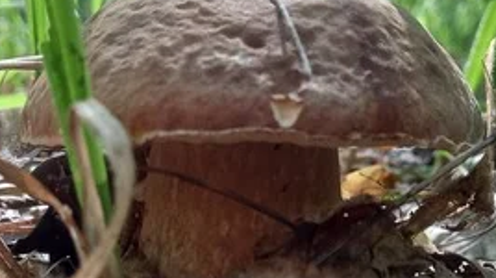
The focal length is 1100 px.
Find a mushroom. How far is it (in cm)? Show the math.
Pixel: (256, 104)
Edges: (30, 141), (456, 67)
Size in the image = √((456 - 30)² + (141 - 67)²) = 432 px
Physical size ≈ 9.8 cm
Depth = focal length · physical size / size in the image = 1100 · 9.8 / 432 = 25.0 cm
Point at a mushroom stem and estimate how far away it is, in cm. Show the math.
Pixel: (221, 217)
Edges: (139, 236), (339, 165)
Size in the image = √((339 - 139)² + (236 - 165)²) = 212 px
Physical size ≈ 5.2 cm
Depth = focal length · physical size / size in the image = 1100 · 5.2 / 212 = 27.0 cm
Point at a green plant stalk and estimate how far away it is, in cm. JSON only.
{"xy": [58, 13], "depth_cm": 21.8}
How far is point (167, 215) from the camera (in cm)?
28.1
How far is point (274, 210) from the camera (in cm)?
27.1
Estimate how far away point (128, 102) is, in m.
0.238
